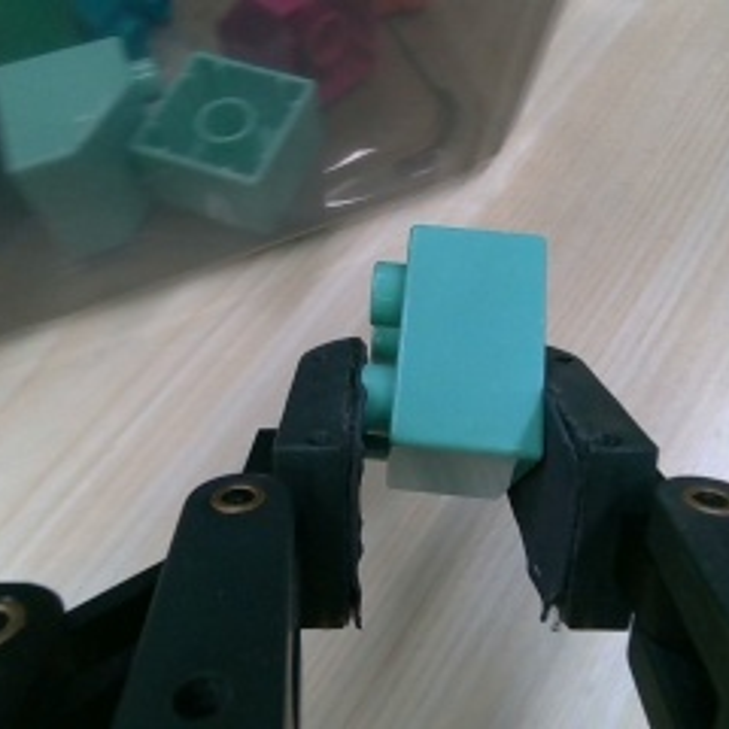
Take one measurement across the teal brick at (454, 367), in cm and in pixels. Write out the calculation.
Real size ≈ 3.8 cm
Endpoints: (451, 492), (459, 231)
Size in the image = sqrt((459 - 451)^2 + (492 - 231)^2) = 261 px
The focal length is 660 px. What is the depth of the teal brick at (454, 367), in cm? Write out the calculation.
Depth = focal length * real size / size in the image = 660 * 3.8 / 261 = 9.6 cm
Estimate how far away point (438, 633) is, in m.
0.128
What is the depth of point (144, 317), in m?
0.159
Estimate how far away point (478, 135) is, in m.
0.157
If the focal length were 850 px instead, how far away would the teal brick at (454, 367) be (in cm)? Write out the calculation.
Depth = focal length * real size / size in the image = 850 * 3.8 / 261 = 12.4 cm
